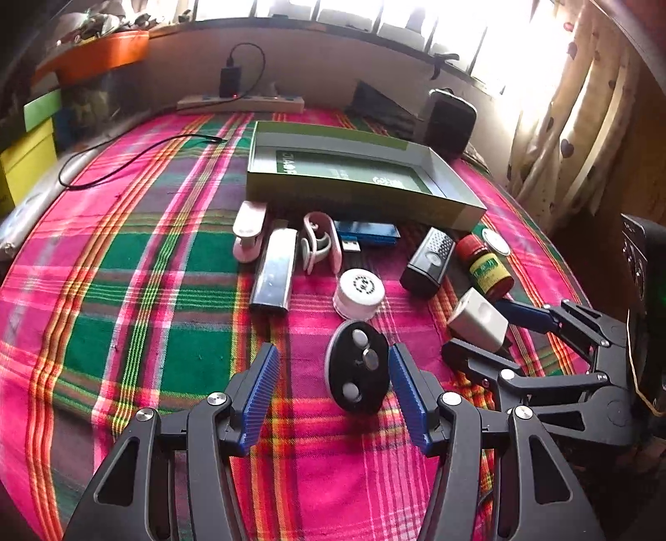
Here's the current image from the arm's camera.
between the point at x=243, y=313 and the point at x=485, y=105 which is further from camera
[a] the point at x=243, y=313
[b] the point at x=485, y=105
b
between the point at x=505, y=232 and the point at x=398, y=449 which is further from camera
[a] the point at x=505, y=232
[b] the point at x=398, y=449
a
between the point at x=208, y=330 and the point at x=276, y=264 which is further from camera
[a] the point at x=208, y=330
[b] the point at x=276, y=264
b
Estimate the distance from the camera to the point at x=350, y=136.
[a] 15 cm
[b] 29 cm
b
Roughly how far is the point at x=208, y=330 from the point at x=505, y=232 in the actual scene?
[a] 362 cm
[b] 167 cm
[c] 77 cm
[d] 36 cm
d
